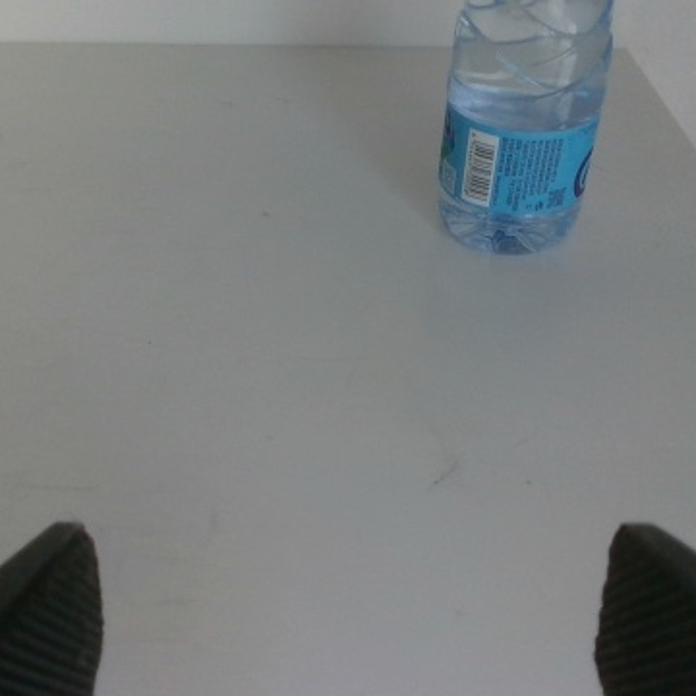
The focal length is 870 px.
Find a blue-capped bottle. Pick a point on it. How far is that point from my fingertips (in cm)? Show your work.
Where the fingertips would meet: at (357, 579), depth: about 11.9 cm
Blue-capped bottle: at (530, 58), depth: about 34.2 cm
Forward = object depth - fingertip depth = 34.2 - 11.9 = 22.3 cm
Right of the fingertips: about 8.0 cm
Down from the fingertips: about -14.3 cm
Total distance = sqrt(forward^2 + right^2 + down^2) = sqrt(22.3^2 + 8.0^2 + (-14.3)^2) = 27.7 cm
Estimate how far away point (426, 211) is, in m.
0.427
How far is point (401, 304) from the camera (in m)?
0.369
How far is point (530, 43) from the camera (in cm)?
33.9
